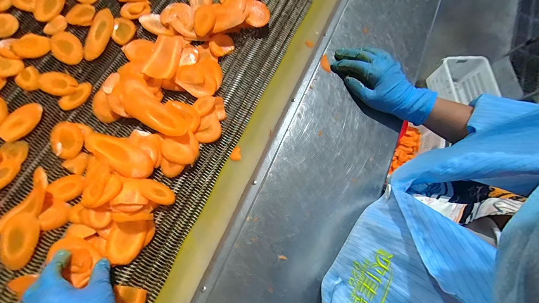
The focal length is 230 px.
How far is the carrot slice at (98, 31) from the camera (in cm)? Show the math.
Edge pixels: (108, 8), (89, 60)
Actual span ≈ 10.9 cm
Span in the image = √((108 − 89)² + (60 − 8)²) = 55 px
Depth = focal length × actual span / span in the image = 230 × 10.9 / 55 = 45.6 cm
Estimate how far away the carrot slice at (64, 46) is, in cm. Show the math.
Edge pixels: (67, 31), (67, 64)
Actual span ≈ 6.2 cm
Span in the image = 64 − 31 = 33 px
Depth = focal length × actual span / span in the image = 230 × 6.2 / 33 = 43.2 cm
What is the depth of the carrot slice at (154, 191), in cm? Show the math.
Edge pixels: (137, 183), (175, 200)
Actual span ≈ 6.7 cm
Span in the image = √((175 − 137)² + (200 − 183)²) = 42 px
Depth = focal length × actual span / span in the image = 230 × 6.7 / 42 = 36.7 cm
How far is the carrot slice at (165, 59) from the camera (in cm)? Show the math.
Edge pixels: (176, 35), (155, 78)
Actual span ≈ 9.0 cm
Span in the image = √((176 − 155)² + (78 − 35)²) = 48 px
Depth = focal length × actual span / span in the image = 230 × 9.0 / 48 = 43.1 cm
